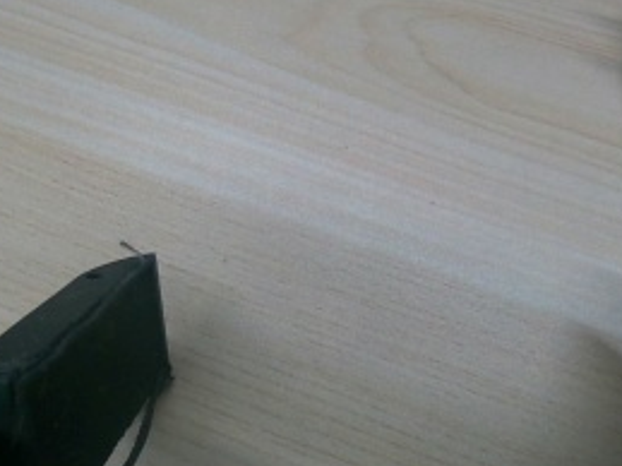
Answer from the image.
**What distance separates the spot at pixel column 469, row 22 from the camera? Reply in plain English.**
The depth of the spot at pixel column 469, row 22 is 14.2 cm.

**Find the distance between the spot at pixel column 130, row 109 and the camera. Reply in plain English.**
The z-distance from the camera to the spot at pixel column 130, row 109 is 13.2 cm.

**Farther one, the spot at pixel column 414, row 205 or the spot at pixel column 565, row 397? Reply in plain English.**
Between the spot at pixel column 414, row 205 and the spot at pixel column 565, row 397, the object deeper in the scene is the spot at pixel column 414, row 205.

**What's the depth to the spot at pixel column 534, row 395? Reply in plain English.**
The camera is separated from the spot at pixel column 534, row 395 by 9.2 cm.

